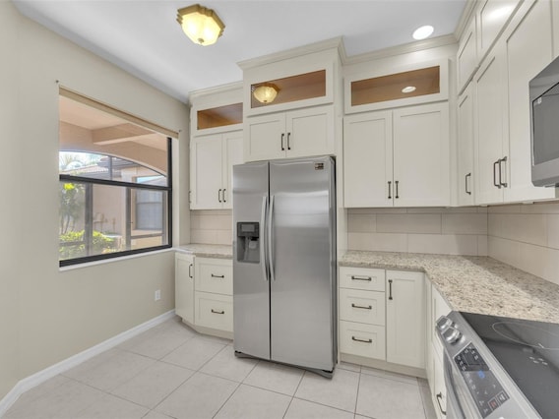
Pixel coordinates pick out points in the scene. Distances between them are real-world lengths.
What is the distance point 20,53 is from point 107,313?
85.6 inches

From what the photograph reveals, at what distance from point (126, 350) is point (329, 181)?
2.38 meters

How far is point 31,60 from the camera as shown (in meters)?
1.97

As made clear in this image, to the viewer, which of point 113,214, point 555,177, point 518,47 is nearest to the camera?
point 555,177

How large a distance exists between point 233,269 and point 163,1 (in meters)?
2.02

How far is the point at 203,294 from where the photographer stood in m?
2.63

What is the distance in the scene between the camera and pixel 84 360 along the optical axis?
7.33 ft

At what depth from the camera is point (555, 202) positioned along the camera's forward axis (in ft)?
4.27

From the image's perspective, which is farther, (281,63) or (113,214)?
(113,214)

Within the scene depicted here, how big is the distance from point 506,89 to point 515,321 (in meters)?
1.06

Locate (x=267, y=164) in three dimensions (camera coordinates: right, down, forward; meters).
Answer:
(-0.10, -0.37, 2.11)

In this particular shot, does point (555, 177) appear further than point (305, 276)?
No

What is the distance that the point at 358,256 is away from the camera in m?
2.19

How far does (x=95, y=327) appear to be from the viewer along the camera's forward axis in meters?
2.35

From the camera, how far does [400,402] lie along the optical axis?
1636 millimetres

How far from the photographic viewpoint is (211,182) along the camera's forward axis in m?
3.06

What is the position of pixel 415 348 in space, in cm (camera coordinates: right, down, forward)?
(100, 102, 182)

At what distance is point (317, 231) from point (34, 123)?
7.44 feet

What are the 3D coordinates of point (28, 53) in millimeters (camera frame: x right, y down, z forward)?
(-1833, -1141, 1948)

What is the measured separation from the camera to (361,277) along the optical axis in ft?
6.41

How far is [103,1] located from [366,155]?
2.21 metres

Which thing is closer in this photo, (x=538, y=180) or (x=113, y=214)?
(x=538, y=180)

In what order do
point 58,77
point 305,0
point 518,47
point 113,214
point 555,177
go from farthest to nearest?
point 113,214, point 58,77, point 305,0, point 518,47, point 555,177
